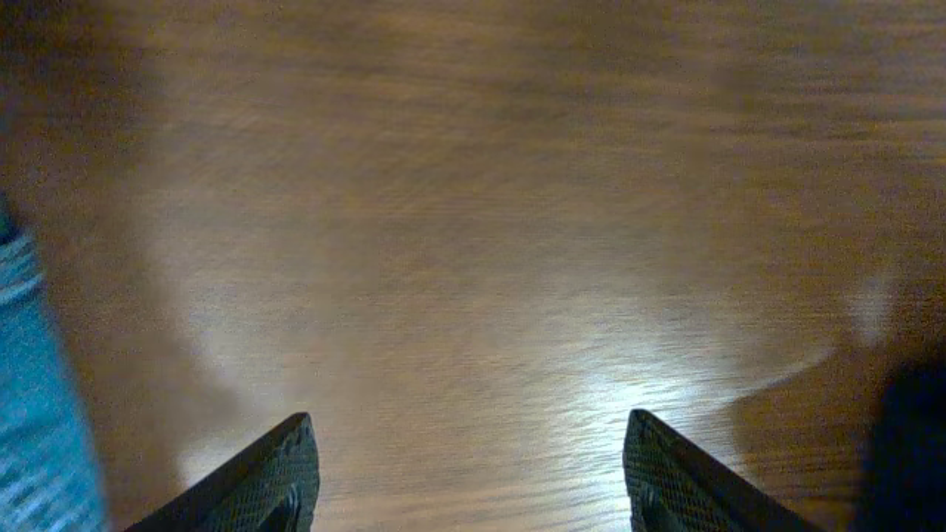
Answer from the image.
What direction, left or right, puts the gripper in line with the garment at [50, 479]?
The answer is left.

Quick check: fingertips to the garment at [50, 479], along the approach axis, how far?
It's 30 mm.

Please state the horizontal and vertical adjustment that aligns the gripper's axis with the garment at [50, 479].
Move 128 mm left and 50 mm down.

